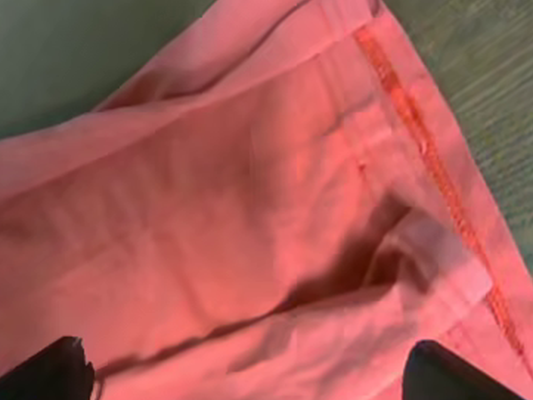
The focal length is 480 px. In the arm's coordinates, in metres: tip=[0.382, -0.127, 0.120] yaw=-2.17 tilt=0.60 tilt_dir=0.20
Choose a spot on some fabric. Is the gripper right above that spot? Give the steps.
Fabric: at (241, 228)
Spot straight below the gripper: (372, 263)
Offset right in the image ≈ -0.067 m
Offset up in the image ≈ 0.011 m
Image right, in the arm's axes = (cos(yaw), sin(yaw)) = (cos(-2.17), sin(-2.17)) = (-0.564, -0.826)
Image up, in the arm's axes = (-sin(yaw), cos(yaw)) = (0.826, -0.564)
Move = offset right · image right + offset up · image up = -0.067 · (-0.564, -0.826) + 0.011 · (0.826, -0.564) = (0.047, 0.049) m
Goal = tip + move = (0.382, -0.127) + (0.047, 0.049) = (0.429, -0.078) m
Length of the move = √(0.047² + 0.049²) = 0.068 m
Lined up (within 0.02 m)? 0.068 ≥ 0.02, so no
